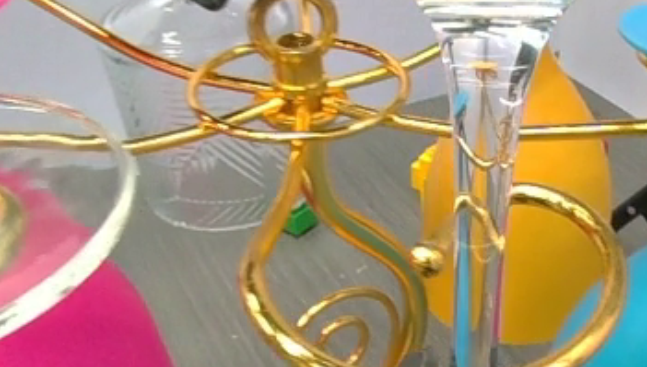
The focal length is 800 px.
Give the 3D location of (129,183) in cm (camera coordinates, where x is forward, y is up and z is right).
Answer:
(13.3, -0.1, -2.9)

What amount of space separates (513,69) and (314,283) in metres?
0.57

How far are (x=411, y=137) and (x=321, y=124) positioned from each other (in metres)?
0.64

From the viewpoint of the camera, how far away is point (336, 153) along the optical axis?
83.2 cm

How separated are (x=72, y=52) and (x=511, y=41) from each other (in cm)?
79.1

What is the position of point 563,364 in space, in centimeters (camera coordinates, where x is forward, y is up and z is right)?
(10.6, -2.5, 3.3)

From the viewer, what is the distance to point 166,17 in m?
0.30

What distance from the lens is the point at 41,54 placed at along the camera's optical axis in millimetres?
825

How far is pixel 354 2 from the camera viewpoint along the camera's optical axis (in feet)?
3.02

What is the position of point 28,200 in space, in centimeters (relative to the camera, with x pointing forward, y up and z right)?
(13.7, -0.3, -4.5)

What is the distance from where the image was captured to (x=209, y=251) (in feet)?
2.33

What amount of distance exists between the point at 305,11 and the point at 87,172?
3.43 inches

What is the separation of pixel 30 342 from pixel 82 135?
117mm

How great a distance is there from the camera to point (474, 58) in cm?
9.5

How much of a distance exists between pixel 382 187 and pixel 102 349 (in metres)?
0.53

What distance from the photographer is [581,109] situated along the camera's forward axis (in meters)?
0.31

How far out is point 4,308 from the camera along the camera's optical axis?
0.11m

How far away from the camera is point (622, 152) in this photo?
0.79 m
